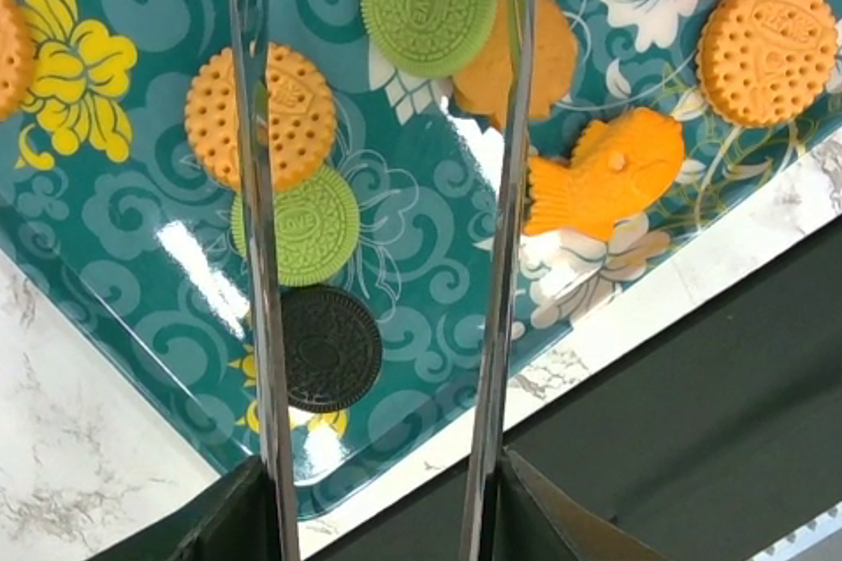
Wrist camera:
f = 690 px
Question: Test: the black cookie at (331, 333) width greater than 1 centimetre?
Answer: yes

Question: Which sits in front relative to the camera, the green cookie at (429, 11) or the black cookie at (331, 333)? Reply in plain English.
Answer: The green cookie, it seems.

